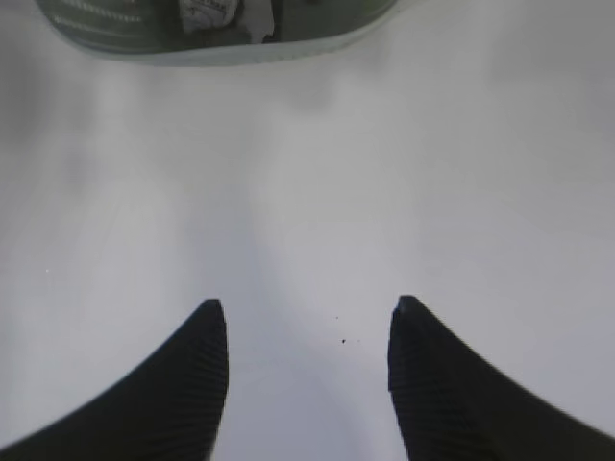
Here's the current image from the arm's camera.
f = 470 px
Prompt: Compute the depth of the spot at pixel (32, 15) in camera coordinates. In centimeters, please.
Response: 26.7

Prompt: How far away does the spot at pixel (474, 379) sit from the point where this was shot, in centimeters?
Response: 8.0

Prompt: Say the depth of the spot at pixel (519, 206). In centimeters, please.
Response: 27.5

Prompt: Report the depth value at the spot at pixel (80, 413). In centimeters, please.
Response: 7.2

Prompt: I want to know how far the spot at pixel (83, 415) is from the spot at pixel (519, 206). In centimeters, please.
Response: 25.9

